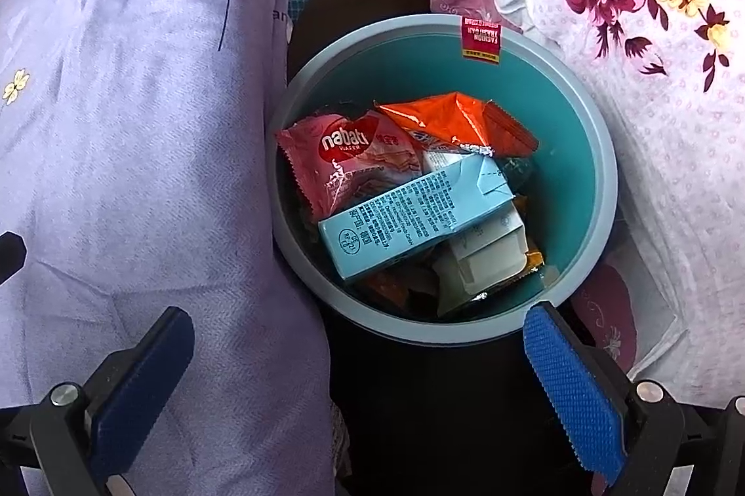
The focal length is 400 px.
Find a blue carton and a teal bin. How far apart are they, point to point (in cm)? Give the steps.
Blue carton: at (414, 215), depth ≈ 23.9 cm
Teal bin: at (399, 59), depth ≈ 30.7 cm
Gap in the image plane ≈ 12.1 cm
Depth gap = 30.7 − 23.9 = 6.8 cm
Distance = √(gap in the image plane² + depth gap²) = √(12.1² + 6.8²) = 13.9 cm
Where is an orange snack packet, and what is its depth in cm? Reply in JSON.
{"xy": [472, 124], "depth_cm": 24.8}
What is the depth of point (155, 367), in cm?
8.3
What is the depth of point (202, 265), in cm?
17.9
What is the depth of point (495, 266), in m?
0.299
